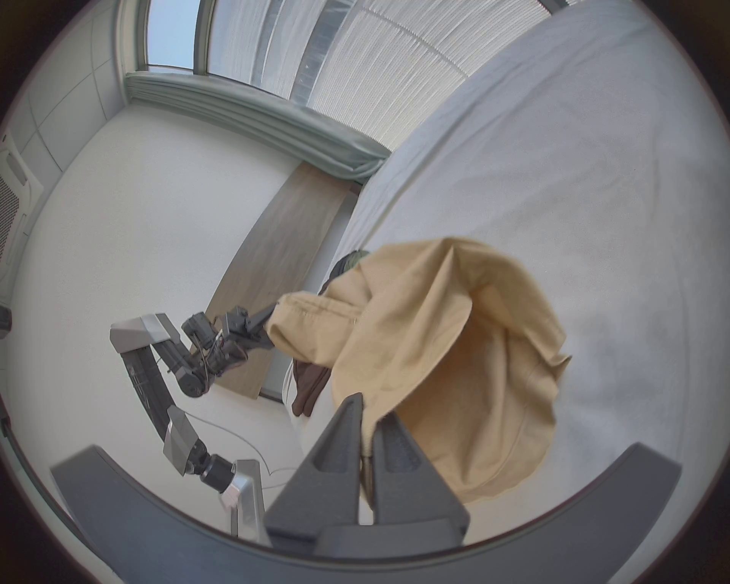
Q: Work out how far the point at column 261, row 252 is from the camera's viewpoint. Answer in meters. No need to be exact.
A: That's 0.96 m.
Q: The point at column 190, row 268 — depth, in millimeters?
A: Its depth is about 808 mm.
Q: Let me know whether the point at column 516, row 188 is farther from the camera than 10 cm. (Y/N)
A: Y
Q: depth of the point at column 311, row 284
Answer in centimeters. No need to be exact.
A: 107 cm or so.
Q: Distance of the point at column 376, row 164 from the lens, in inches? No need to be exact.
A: About 44 in from the camera.
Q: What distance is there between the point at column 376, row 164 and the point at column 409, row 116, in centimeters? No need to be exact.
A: I'd say 37 cm.
